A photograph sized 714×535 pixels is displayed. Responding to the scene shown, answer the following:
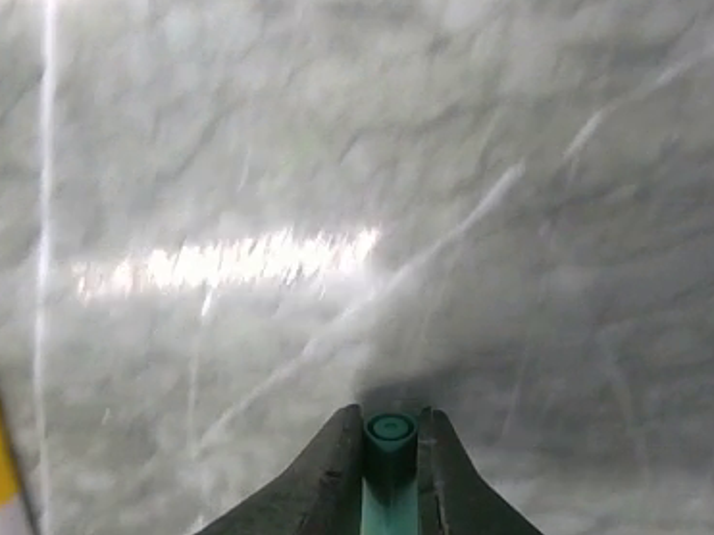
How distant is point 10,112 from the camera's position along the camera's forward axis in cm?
14.4

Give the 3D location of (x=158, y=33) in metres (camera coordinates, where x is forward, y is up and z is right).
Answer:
(0.133, 0.039, -0.033)

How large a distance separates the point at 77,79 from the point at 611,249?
0.098 meters

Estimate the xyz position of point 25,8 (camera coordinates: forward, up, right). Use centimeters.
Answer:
(13.7, 4.4, -5.6)

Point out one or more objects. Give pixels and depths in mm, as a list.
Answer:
- green cap [389, 512]: 142 mm

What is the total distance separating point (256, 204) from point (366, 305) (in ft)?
0.089

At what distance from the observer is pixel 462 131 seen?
0.127m

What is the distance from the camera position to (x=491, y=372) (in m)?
0.142

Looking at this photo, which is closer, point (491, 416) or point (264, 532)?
point (264, 532)

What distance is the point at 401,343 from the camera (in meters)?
0.144

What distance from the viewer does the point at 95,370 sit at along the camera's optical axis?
0.531 ft

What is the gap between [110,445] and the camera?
169 mm

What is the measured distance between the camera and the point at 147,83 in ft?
0.449

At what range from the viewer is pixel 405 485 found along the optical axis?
142mm

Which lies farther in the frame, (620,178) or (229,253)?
(229,253)

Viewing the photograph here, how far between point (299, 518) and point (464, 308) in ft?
0.199

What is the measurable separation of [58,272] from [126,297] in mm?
14
